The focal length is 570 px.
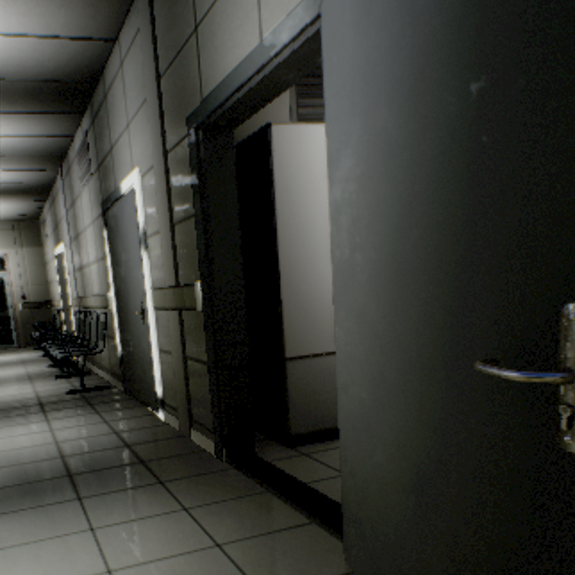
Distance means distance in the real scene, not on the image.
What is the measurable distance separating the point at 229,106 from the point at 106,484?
7.47 feet

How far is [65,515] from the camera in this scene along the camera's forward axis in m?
2.81

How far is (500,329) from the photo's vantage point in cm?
112

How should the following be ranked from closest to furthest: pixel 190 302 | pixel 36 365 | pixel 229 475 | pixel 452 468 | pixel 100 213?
1. pixel 452 468
2. pixel 229 475
3. pixel 190 302
4. pixel 100 213
5. pixel 36 365

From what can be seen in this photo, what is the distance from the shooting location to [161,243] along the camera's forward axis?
177 inches

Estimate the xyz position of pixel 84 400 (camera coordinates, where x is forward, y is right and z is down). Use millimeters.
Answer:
(6202, -2331, 1299)

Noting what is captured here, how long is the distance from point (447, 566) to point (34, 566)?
1.83 meters

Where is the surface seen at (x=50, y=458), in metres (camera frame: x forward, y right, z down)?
(3.93, -1.77, 1.27)

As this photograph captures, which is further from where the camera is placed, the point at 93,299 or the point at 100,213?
the point at 93,299

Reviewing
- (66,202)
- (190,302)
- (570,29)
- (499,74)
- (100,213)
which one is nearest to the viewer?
(570,29)

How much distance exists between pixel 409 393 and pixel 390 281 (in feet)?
1.03

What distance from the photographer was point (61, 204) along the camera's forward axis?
10169mm

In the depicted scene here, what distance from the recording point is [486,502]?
3.82ft

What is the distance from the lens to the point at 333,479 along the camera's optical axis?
3.24m

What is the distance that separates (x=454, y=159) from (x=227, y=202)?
8.17 feet

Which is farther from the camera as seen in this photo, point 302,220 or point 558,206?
point 302,220

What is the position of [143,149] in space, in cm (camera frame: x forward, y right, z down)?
(483, -119, -108)

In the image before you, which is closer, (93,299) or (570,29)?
(570,29)

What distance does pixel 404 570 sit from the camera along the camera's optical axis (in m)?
1.59

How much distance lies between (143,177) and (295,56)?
258cm

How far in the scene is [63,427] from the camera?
16.1 ft

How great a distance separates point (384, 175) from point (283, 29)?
123 centimetres

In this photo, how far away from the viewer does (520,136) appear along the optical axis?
42.2 inches
